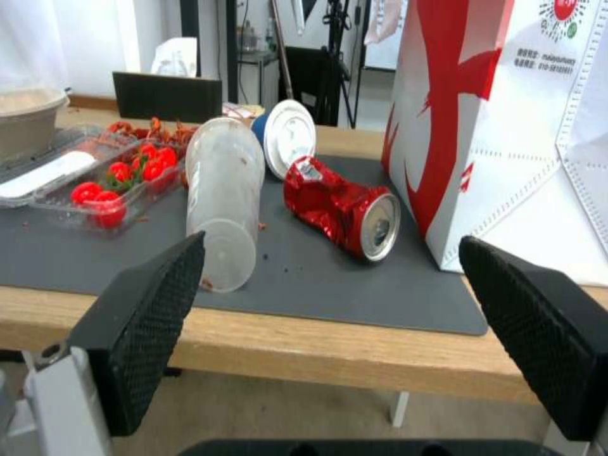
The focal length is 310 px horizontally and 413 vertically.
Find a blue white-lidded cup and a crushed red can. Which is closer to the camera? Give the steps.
Blue white-lidded cup: pixel (288, 135), depth ≈ 47.5 cm
Crushed red can: pixel (342, 209), depth ≈ 31.8 cm
Compare the depths: 31.8 < 47.5
Closer: crushed red can
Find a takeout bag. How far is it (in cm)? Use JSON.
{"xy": [506, 126], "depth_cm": 26.9}
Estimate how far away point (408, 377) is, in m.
0.224
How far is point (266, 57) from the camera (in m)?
2.026
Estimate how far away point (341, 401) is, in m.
1.127
